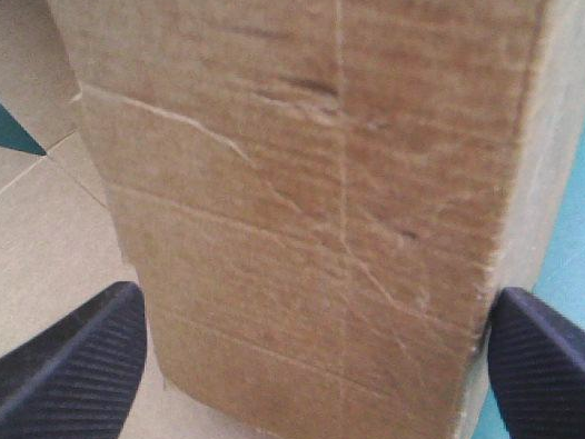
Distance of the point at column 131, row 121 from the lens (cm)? 12.7 centimeters.
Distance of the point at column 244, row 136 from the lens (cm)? 11.4 centimeters.
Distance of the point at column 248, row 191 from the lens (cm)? 12.4 centimeters.
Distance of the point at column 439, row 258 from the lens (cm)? 10.9 centimeters.
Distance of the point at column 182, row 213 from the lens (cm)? 13.9 centimeters.
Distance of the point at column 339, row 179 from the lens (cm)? 10.9 centimeters.
